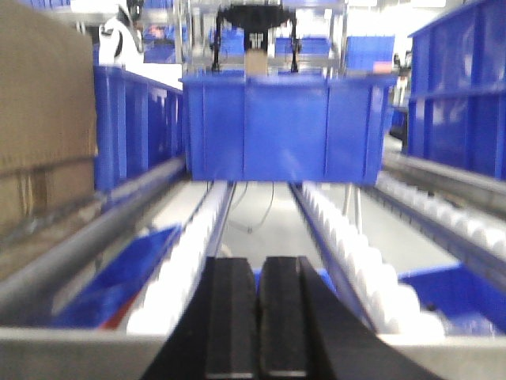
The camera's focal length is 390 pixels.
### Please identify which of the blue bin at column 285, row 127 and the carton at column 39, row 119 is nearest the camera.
carton

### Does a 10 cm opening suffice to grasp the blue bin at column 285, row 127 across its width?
no

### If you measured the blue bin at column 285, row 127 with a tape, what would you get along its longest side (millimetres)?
321

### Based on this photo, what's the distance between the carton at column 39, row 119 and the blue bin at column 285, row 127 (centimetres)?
38.5

